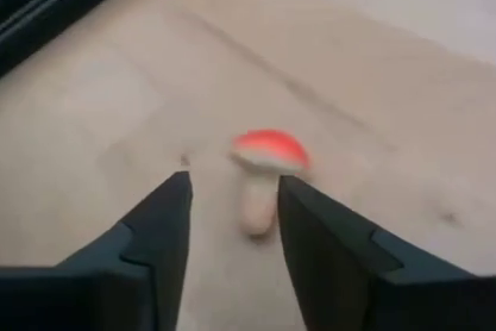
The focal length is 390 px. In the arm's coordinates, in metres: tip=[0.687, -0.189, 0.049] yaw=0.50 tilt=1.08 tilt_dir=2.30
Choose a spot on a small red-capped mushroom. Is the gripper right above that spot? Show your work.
Small red-capped mushroom: at (265, 174)
Going straight down, the gripper lands at: (274, 237)
Gap right in the image ≈ 0.000 m
Gap up in the image ≈ 0.021 m
Image right, in the arm's axes = (cos(yaw), sin(yaw)) = (cos(0.50), sin(0.50)) = (0.878, 0.479)
Image up, in the arm's axes = (-sin(yaw), cos(yaw)) = (-0.479, 0.878)
Move = gap right × image right + gap up × image up = 0.000 × (0.878, 0.479) + 0.021 × (-0.479, 0.878) = (-0.010, 0.018) m
Goal = tip + move = (0.687, -0.189) + (-0.010, 0.018) = (0.677, -0.171) m
Distance to move = √((-0.010)² + 0.018²) = 0.021 m
Lined up (within 0.02 m)? 0.021 ≥ 0.02, so no
